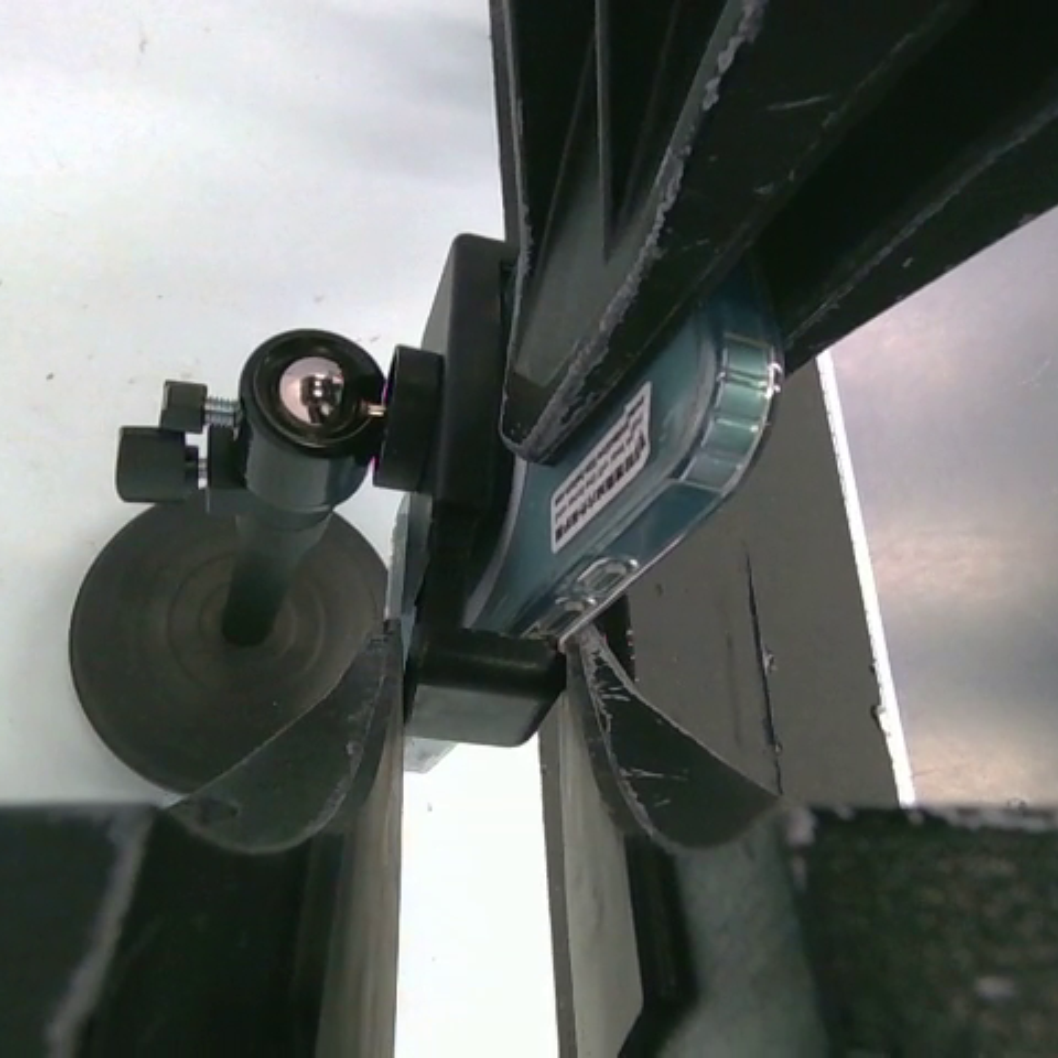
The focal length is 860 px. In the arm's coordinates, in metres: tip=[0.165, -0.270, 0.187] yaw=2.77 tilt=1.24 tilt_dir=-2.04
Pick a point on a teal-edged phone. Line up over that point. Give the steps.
Teal-edged phone: pixel (649, 474)
Going straight down, the gripper lands at: (499, 638)
Gap right in the picture ~ 0.004 m
Gap up in the picture ~ 0.007 m
Picture right, in the arm's axes = (cos(yaw), sin(yaw)) = (cos(2.77), sin(2.77)) = (-0.932, 0.363)
Picture up, in the arm's axes = (-sin(yaw), cos(yaw)) = (-0.363, -0.932)
Move = gap right * picture right + gap up * picture up = 0.004 * (-0.932, 0.363) + 0.007 * (-0.363, -0.932) = (-0.006, -0.005) m
New position = tip + move = (0.165, -0.270) + (-0.006, -0.005) = (0.159, -0.275) m
Length of the move = sqrt((-0.006)**2 + (-0.005)**2) = 0.008 m
Lined up before moving (within 0.02 m)? 0.008 < 0.02, so yes
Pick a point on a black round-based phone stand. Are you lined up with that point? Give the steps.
Black round-based phone stand: pixel (153, 653)
Going straight down, the gripper lands at: (499, 638)
Gap right in the picture ~ -0.078 m
Gap up in the picture ~ 0.029 m
Picture right, in the arm's axes = (cos(yaw), sin(yaw)) = (cos(2.77), sin(2.77)) = (-0.932, 0.363)
Picture up, in the arm's axes = (-sin(yaw), cos(yaw)) = (-0.363, -0.932)
Move = gap right * picture right + gap up * picture up = -0.078 * (-0.932, 0.363) + 0.029 * (-0.363, -0.932) = (0.062, -0.055) m
New position = tip + move = (0.165, -0.270) + (0.062, -0.055) = (0.227, -0.325) m
Length of the move = sqrt(0.062**2 + (-0.055)**2) = 0.083 m
Lined up (within 0.02 m)? 0.083 >= 0.02, so no
